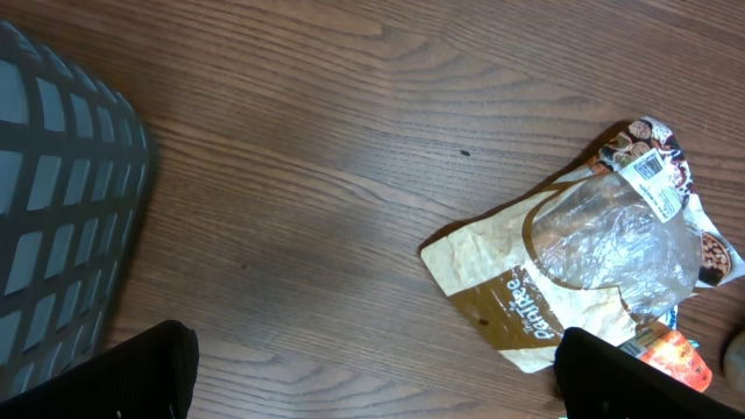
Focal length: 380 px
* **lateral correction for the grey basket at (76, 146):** left
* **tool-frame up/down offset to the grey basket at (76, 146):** up 2.1 centimeters
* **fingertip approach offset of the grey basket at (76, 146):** 10.4 centimeters
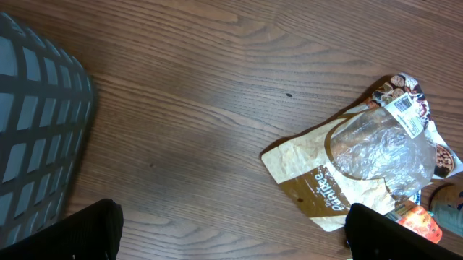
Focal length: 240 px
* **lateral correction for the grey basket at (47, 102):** left
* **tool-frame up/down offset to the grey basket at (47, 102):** up 1.2 centimeters
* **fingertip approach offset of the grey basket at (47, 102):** 10.4 centimeters
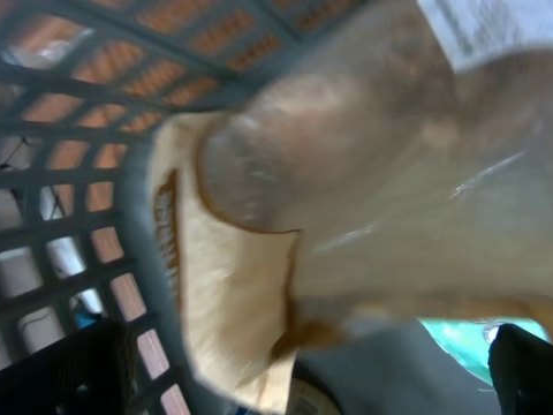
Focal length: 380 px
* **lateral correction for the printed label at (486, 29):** right
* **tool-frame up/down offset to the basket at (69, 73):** up 5.8 centimeters
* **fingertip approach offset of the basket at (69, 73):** 6.8 centimeters
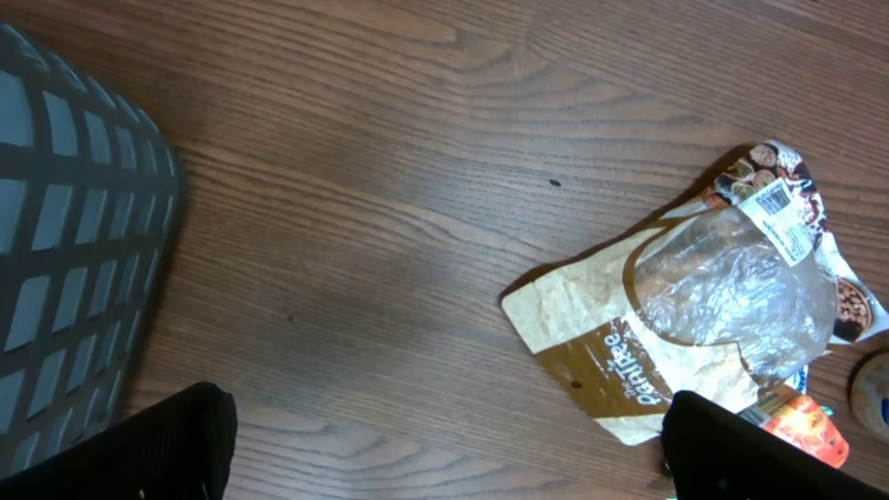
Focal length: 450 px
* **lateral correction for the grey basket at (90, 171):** left
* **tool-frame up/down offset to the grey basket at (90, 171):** up 2.2 centimeters
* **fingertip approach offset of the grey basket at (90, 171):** 10.5 centimeters
